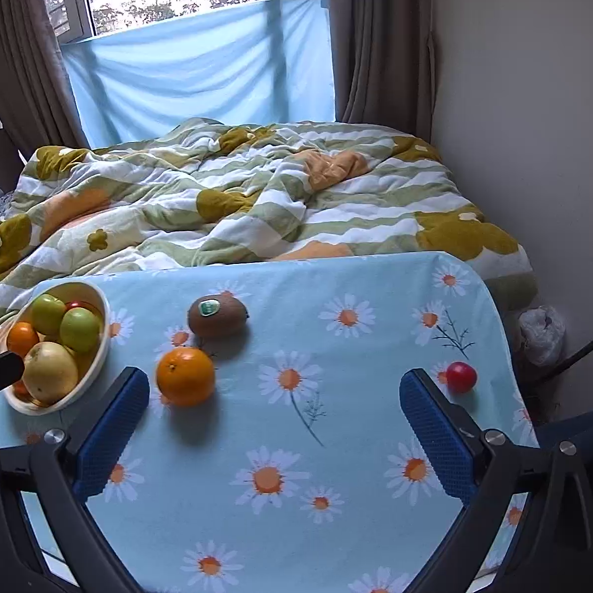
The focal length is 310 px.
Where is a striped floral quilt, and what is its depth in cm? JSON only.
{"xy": [220, 195], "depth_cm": 76.5}
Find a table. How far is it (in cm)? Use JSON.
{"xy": [370, 305], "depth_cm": 34.4}
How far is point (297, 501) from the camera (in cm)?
21.7
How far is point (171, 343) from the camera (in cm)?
33.6
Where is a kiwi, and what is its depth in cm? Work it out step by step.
Location: (216, 316)
Opposite edges: (188, 324), (246, 309)
Size in the image = √((246 − 188)² + (324 − 309)²) = 60 px
Real size ≈ 6.5 cm
Depth = focal length × real size ÷ size in the image = 310 × 6.5 ÷ 60 = 33.6 cm
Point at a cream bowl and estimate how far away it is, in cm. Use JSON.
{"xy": [101, 350], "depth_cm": 29.3}
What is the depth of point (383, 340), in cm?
31.2
